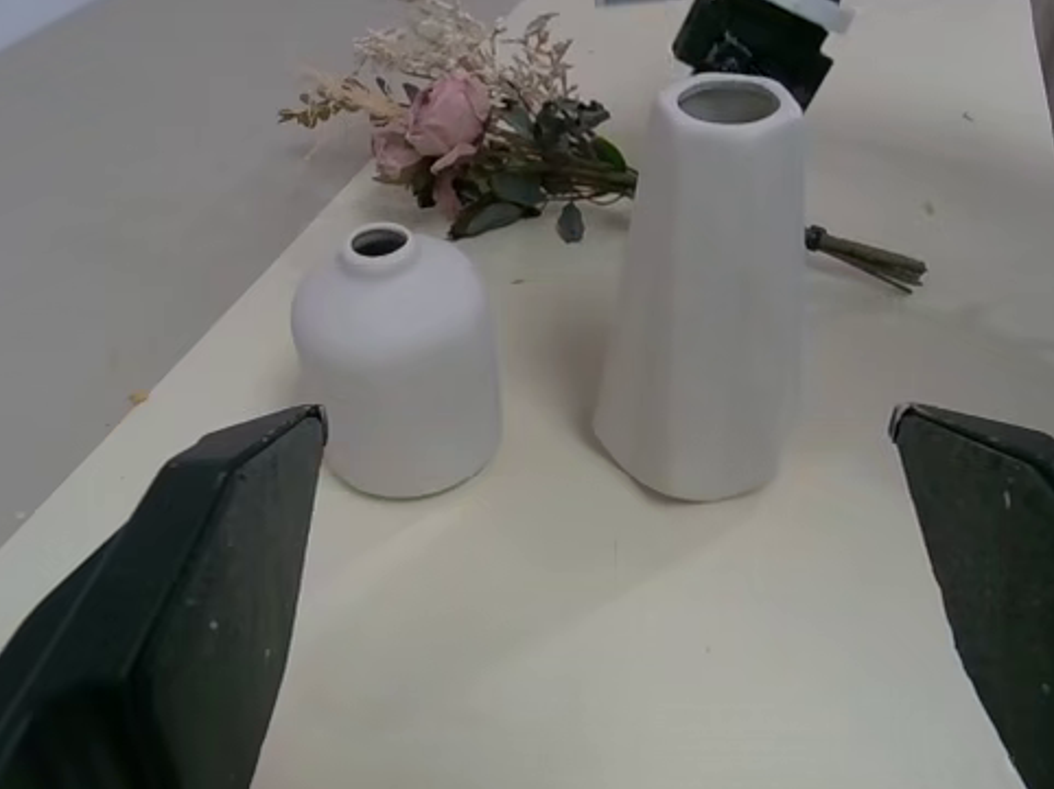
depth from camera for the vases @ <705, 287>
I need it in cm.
about 26.3 cm

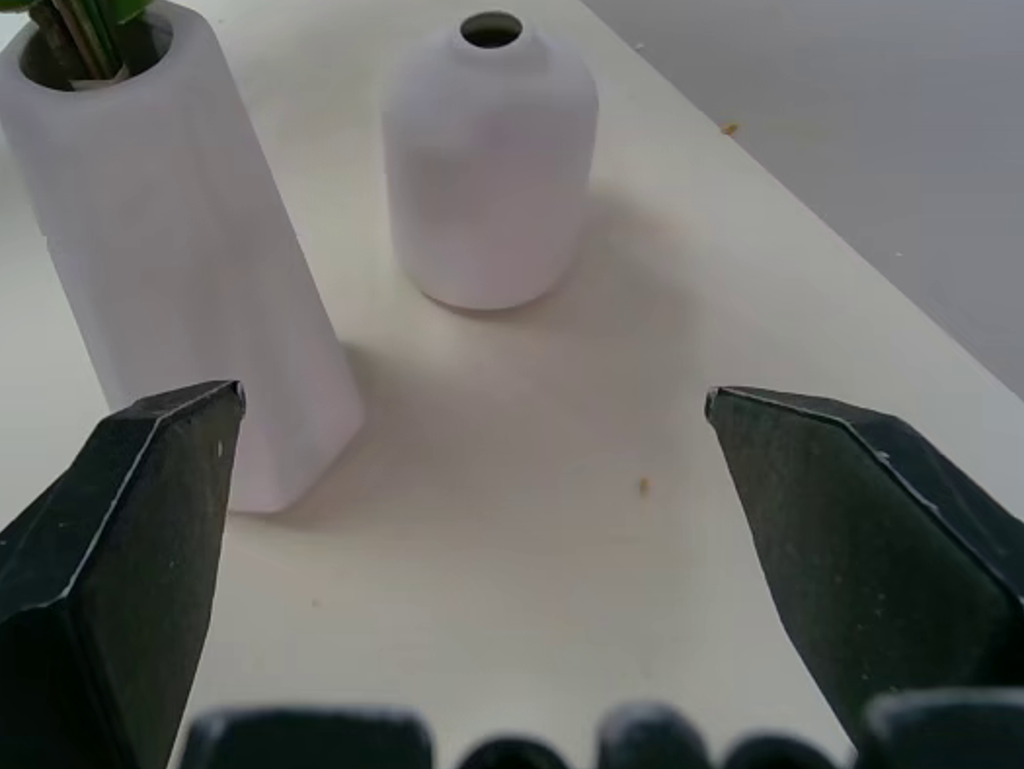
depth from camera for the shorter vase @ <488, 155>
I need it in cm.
about 23.3 cm

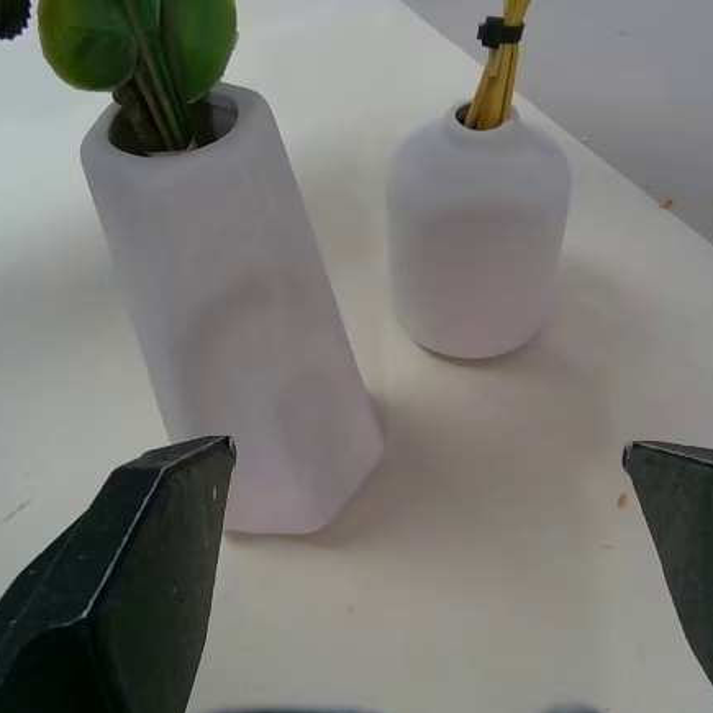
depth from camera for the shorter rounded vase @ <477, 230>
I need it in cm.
about 23.4 cm

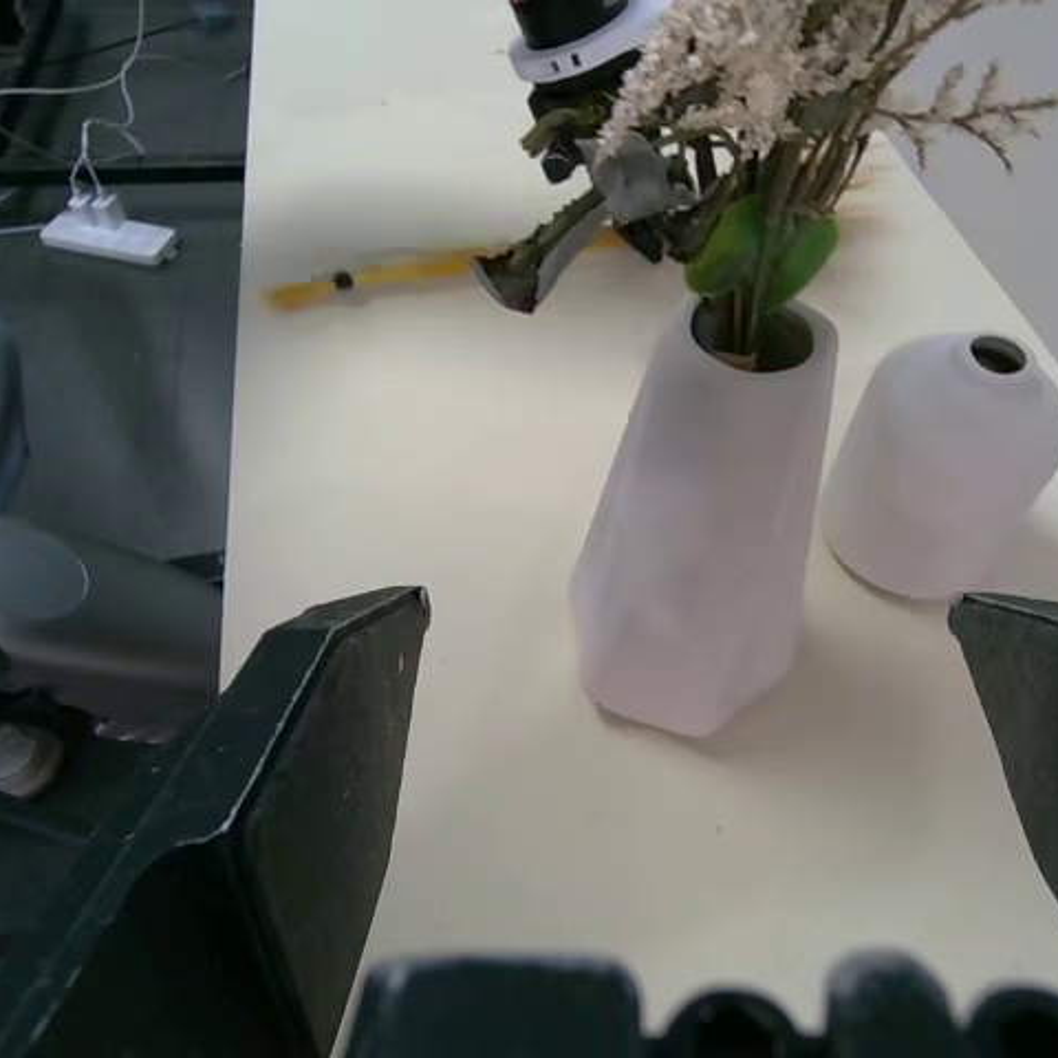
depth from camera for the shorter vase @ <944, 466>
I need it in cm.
about 28.7 cm

